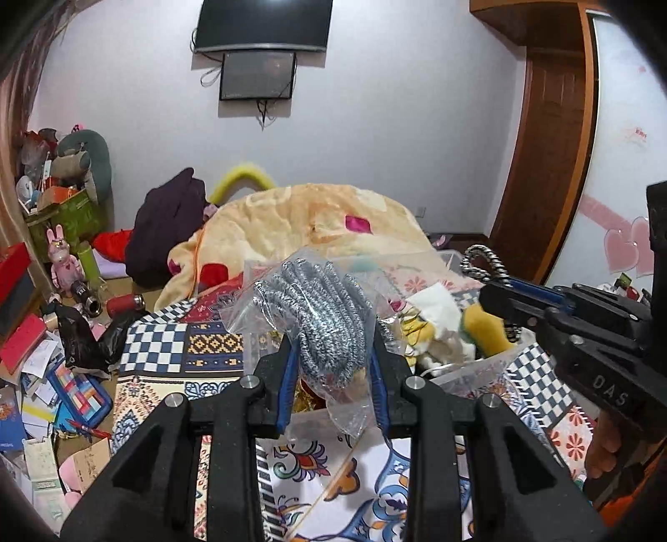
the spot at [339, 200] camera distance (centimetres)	81.1
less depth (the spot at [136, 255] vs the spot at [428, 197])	spot at [136, 255]
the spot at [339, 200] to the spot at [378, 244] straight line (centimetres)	22.2
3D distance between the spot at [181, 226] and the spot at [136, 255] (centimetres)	17.1
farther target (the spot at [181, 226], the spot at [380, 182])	spot at [380, 182]
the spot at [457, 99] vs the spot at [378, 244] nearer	spot at [378, 244]
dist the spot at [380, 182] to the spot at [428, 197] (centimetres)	44.9
